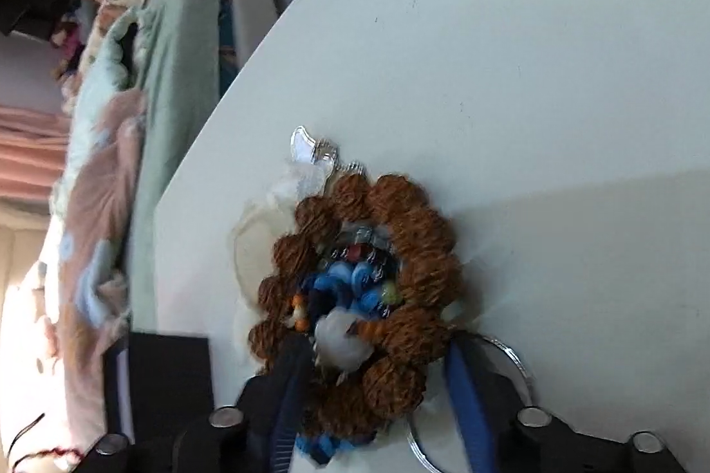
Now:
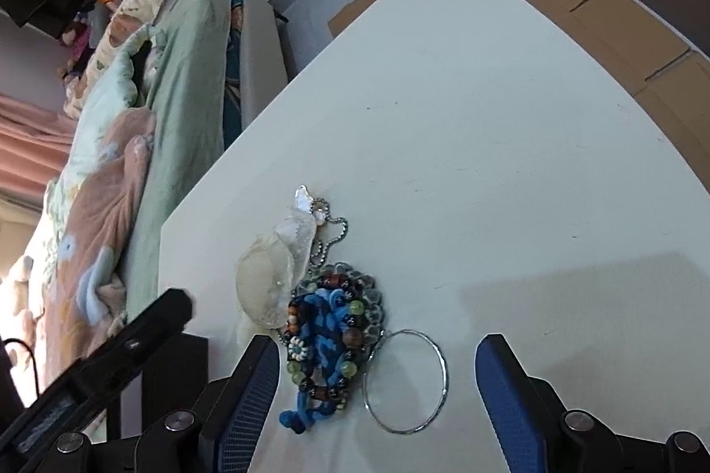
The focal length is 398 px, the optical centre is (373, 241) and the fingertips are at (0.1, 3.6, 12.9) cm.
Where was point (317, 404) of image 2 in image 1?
[343, 431]
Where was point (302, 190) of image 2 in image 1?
[299, 134]
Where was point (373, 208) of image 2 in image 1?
[392, 145]
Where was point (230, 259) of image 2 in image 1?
[224, 235]
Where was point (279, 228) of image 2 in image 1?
[274, 188]
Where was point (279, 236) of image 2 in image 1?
[276, 198]
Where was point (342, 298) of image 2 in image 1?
[369, 279]
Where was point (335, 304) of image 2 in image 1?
[361, 288]
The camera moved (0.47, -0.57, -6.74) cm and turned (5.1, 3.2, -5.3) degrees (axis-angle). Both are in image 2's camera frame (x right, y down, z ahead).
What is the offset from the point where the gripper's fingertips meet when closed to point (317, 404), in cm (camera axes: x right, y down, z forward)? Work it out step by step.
Same point in image 1: (343, 431)
Lens distortion: large, but it has little effect on this depth
Corrected for the turn = (343, 431) rotated by (-5.1, -3.2, 5.3) degrees = (298, 473)
Shift in y = 473 - 404 = 69 px
Pixels from centre = 473 - 241 = 232 px
Depth = (focal length * move down - pixels from centre * move ahead) / shift = (398 * (-0.57) - 232 * (-6.74)) / 69 = (-226.86 - (-1563.68)) / 69 = 1336.82 / 69 = 19.4 cm
Right of the camera: about -2.9 cm
Down from the camera: about 8.4 cm
Offset = (right, down, depth) - fingertips = (-2.9, 8.4, 19.4) - (0.1, 3.6, 12.9) = (-3.0, 4.8, 6.5) cm
Between the fingers? no
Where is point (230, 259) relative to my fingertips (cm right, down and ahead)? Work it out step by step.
Same point in image 1: (224, 235)
Lens distortion: small
Corrected for the turn = (224, 235) rotated by (-5.1, -3.2, 5.3) degrees = (198, 256)
Shift in x = 198 - 230 = -32 px
Pixels from centre = 198 - 373 = -175 px
Depth = (focal length * move right - pixels from centre * move ahead) / shift = (398 * 0.47 - (-175) * (-6.74)) / (-32) = (187.06 - 1179.5) / (-32) = -992.44 / (-32) = 31.0 cm
Right of the camera: about -11.7 cm
Down from the camera: about 1.4 cm
Offset = (right, down, depth) - fingertips = (-11.7, 1.4, 31.0) - (0.1, 3.6, 12.9) = (-11.8, -2.2, 18.1) cm
Between the fingers? no
